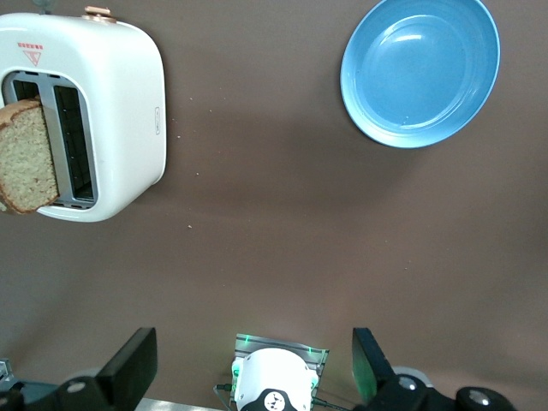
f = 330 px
**Question:** Would pulling the toaster to the left bring it closer to the centre of the photo?
**Answer:** no

**Question:** Which way, left or right, is the wrong direction to pan the camera to centre the toaster?
**Answer:** right

**Question:** Suppose the blue plate at (421,60) gets flicked horizontally so it leaves the picture as soon as possible. Does it go right or left?
**Answer:** right

